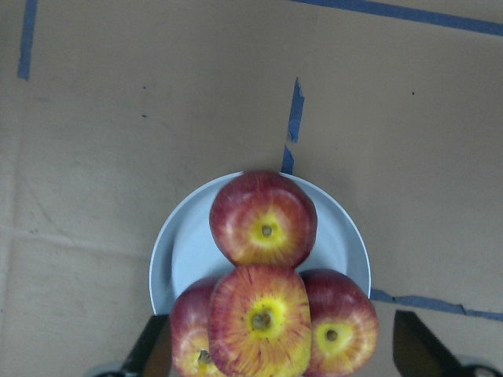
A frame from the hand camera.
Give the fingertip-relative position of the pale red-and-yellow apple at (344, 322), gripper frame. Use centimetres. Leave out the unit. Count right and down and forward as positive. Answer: [4.9, 4.0, 8.2]
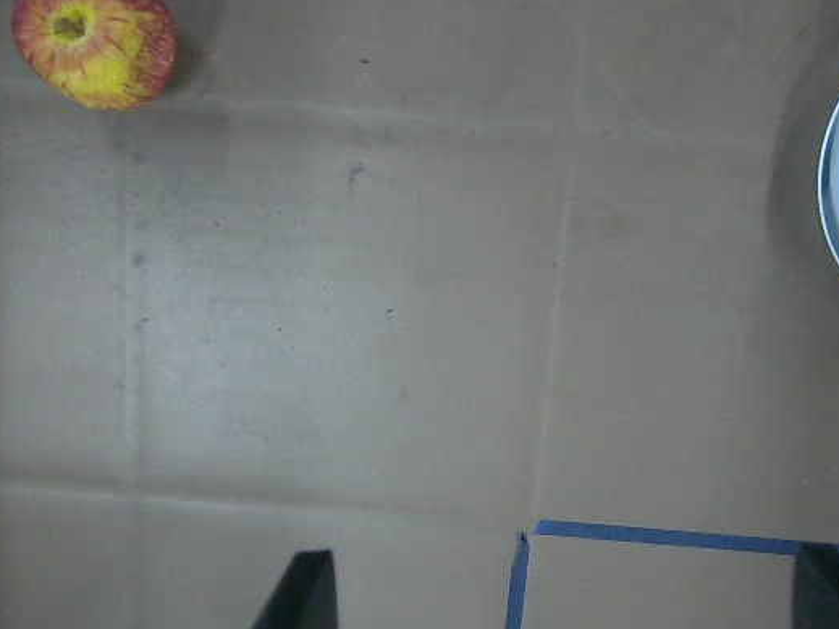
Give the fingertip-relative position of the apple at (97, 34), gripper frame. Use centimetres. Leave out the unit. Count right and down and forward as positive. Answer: [-20.7, -16.1, 21.1]
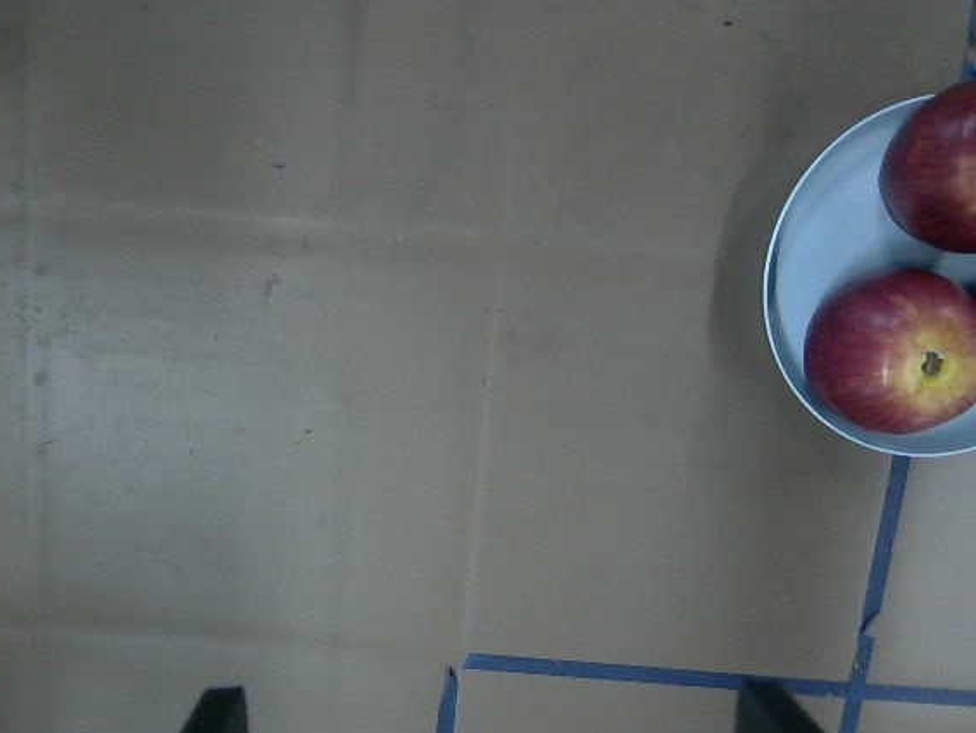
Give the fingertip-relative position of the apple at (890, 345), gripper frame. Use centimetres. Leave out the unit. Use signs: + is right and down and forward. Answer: [19.6, -6.8, 21.2]
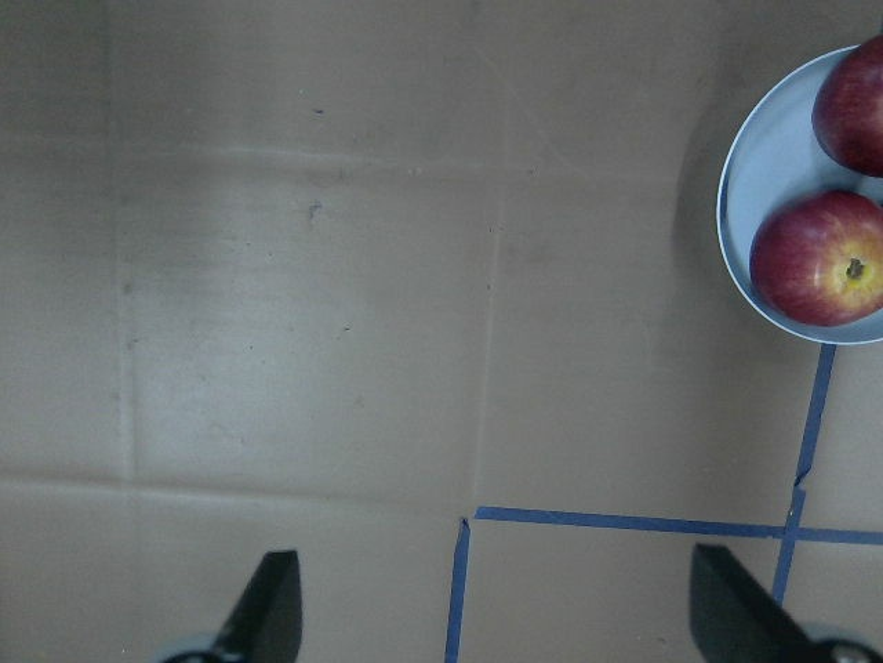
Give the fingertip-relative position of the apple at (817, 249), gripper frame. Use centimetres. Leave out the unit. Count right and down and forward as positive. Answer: [19.3, -8.4, 20.5]
